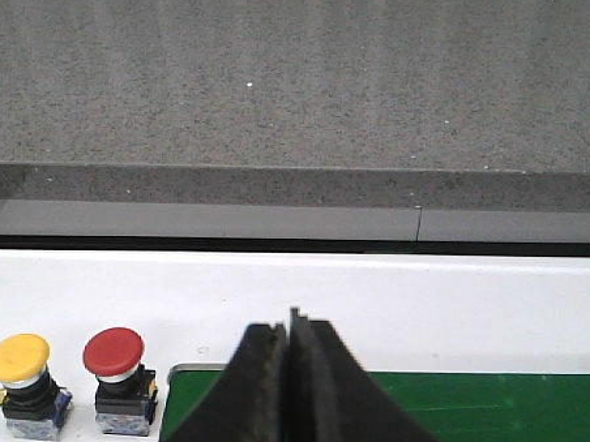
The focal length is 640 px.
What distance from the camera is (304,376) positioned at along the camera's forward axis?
0.104 m

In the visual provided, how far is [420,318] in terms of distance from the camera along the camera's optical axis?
532 mm

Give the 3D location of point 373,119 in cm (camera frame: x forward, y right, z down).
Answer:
(59.7, 7.4, -9.5)

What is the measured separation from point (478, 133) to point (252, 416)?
52.9cm

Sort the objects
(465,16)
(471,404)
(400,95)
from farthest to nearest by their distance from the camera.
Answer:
(465,16), (400,95), (471,404)

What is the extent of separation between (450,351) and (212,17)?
1.680 ft

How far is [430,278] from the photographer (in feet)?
1.867

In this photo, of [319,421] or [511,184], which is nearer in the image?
[319,421]

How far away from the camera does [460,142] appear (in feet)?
1.849

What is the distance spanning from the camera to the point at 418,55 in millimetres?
705

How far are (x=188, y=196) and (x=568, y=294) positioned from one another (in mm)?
337

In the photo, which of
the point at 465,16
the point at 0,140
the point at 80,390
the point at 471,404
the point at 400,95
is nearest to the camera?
the point at 471,404

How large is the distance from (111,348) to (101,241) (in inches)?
8.29

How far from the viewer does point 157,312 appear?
54.1cm

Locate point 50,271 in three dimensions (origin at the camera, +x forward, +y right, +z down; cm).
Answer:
(58.0, -22.2, 4.6)

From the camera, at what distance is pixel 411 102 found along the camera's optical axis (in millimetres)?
621

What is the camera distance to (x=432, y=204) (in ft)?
1.817

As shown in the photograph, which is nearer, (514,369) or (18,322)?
(514,369)

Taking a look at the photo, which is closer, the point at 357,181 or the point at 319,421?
the point at 319,421

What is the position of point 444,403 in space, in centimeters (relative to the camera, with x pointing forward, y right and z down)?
(38.4, 8.9, 10.8)

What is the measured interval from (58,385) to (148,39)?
42.4 centimetres

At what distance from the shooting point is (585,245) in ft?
1.932

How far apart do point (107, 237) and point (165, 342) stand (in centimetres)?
14.1
